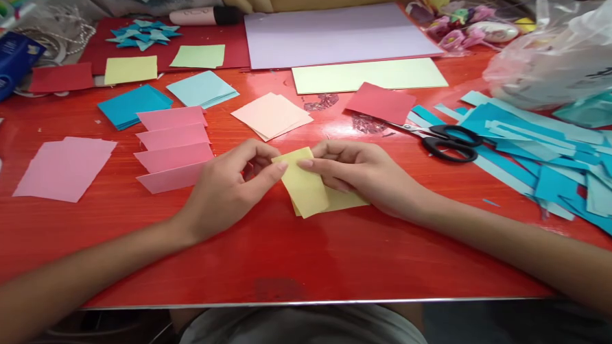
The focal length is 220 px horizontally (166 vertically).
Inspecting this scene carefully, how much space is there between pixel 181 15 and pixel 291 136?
38.8 centimetres

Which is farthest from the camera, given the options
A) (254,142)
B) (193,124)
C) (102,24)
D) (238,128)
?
(102,24)

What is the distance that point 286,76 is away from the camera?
306mm

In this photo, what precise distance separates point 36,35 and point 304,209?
55.9 cm

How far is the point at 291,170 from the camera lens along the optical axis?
0.20 m

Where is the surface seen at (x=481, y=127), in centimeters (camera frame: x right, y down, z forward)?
(19.9, -7.1, 29.7)

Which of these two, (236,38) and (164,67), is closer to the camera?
(164,67)

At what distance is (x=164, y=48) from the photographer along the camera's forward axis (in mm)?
299

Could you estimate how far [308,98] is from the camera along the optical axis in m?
0.29

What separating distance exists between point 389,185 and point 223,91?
10.11 inches

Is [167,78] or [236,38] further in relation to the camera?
[236,38]

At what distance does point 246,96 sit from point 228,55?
0.13 m

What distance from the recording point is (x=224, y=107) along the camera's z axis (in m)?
0.27

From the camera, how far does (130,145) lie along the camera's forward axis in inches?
8.95

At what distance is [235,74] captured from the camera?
0.969 feet

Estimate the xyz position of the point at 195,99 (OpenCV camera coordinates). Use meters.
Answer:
(-0.150, -0.131, 0.262)

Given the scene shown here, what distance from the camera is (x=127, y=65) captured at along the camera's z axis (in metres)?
0.27

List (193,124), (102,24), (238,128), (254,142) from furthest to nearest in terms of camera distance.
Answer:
(102,24) > (238,128) > (193,124) > (254,142)

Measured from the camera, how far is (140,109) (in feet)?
0.80

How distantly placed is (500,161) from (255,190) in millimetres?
275

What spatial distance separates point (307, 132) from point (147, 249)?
0.22 meters

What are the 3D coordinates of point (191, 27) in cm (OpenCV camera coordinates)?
(-21.2, -36.4, 33.3)

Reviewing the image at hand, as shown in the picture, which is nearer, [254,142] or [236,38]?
[254,142]
